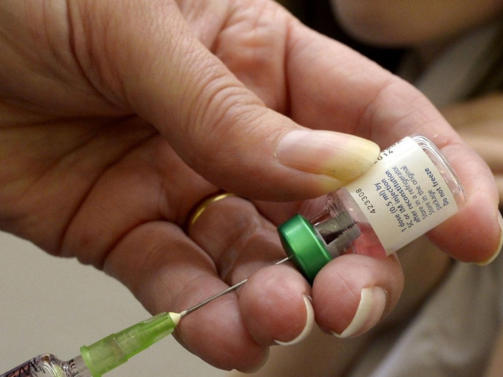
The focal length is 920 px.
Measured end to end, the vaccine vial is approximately 0.034 m.
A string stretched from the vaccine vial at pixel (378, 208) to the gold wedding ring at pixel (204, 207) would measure 0.056 m.
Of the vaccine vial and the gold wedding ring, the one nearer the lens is the vaccine vial.
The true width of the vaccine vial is 0.015 m.
